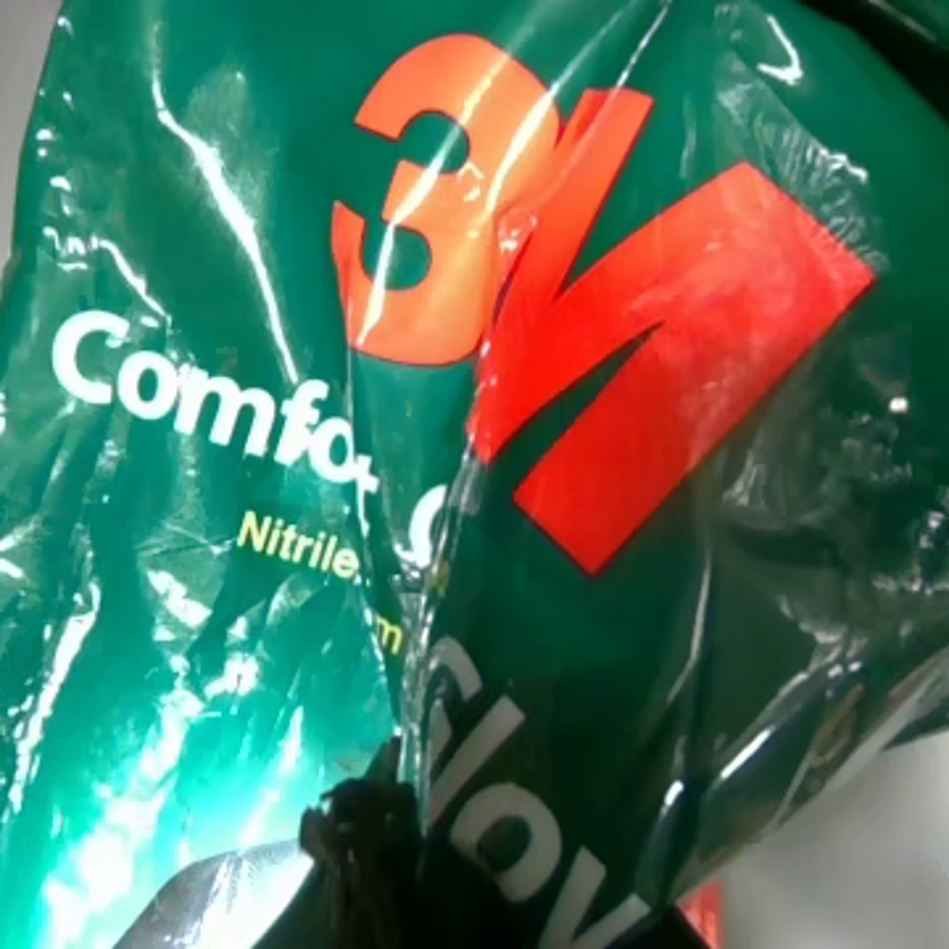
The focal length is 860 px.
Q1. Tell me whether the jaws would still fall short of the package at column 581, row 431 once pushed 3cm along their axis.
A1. Yes.

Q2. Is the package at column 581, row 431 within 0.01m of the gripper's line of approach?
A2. No.

